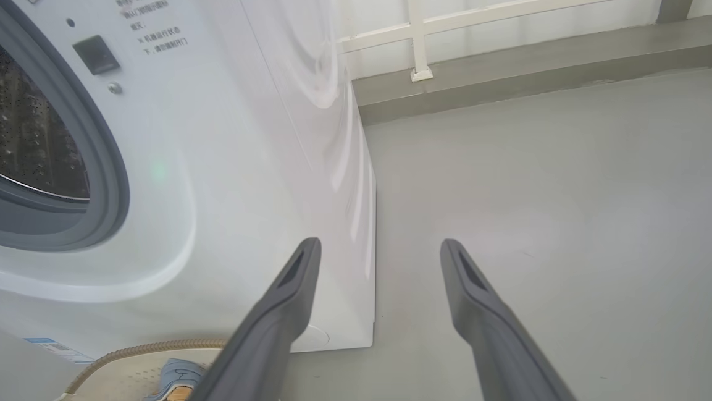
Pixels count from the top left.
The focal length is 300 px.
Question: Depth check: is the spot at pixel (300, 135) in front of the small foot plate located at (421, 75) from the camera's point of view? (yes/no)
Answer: Yes.

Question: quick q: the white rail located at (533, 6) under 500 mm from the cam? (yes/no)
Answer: No.

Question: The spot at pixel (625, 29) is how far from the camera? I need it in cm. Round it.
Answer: It's about 103 cm away.

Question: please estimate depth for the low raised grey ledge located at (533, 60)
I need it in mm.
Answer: Close to 1009 mm.

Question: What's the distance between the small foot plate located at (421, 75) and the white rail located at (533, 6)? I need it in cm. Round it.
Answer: Straight line: 39 cm.

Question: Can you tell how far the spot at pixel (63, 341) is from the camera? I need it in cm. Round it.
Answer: 49 cm.

